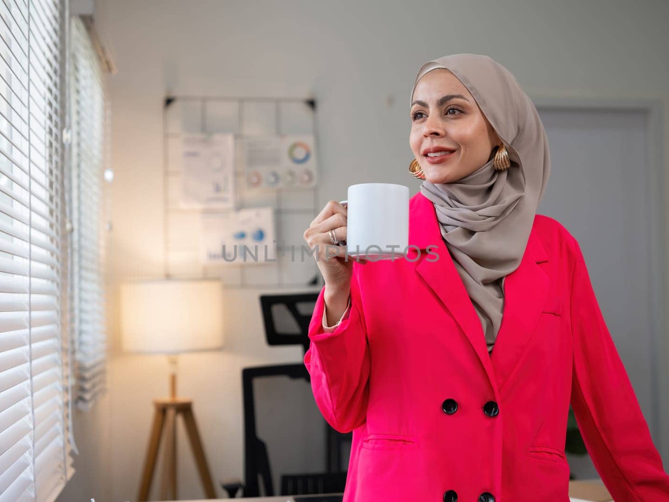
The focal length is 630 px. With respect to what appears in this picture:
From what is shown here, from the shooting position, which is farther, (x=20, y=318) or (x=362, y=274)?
(x=20, y=318)

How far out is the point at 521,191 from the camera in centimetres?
109

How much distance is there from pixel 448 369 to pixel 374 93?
7.67 feet

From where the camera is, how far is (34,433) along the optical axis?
1265 mm

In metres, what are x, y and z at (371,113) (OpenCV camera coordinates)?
(0.18, -0.67, 3.08)

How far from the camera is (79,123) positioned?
2009 millimetres

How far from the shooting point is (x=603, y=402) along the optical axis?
1049 mm

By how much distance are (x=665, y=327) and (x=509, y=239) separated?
8.66ft

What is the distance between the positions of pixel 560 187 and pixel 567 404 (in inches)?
96.1

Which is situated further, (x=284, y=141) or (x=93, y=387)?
(x=284, y=141)

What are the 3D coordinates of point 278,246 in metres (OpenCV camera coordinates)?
(-0.27, -0.02, 2.99)

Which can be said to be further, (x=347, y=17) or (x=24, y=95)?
(x=347, y=17)

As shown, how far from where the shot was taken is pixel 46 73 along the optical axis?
5.13 ft

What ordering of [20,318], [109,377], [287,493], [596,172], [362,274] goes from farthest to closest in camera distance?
[596,172]
[109,377]
[287,493]
[20,318]
[362,274]

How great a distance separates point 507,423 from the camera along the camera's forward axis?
0.97 metres

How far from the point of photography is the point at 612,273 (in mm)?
3282

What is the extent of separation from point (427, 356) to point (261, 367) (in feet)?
3.91

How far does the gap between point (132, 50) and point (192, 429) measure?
1.74 metres

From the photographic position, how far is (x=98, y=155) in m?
2.47

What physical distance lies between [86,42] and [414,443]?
181cm

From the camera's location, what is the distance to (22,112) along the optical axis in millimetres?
1346

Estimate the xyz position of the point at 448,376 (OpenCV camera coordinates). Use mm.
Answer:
(173, 191, 955)

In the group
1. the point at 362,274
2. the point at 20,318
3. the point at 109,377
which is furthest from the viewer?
the point at 109,377
